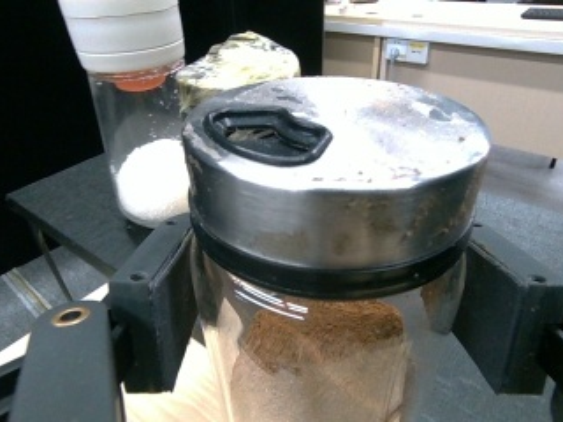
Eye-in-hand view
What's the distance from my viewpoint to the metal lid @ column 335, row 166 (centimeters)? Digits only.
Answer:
5
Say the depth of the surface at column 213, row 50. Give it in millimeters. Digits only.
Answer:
173
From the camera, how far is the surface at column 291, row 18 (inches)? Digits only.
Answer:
56
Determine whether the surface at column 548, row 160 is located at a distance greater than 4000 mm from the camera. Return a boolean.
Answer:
False
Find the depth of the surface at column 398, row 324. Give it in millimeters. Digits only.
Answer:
59
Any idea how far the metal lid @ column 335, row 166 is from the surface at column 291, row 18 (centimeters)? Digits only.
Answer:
156
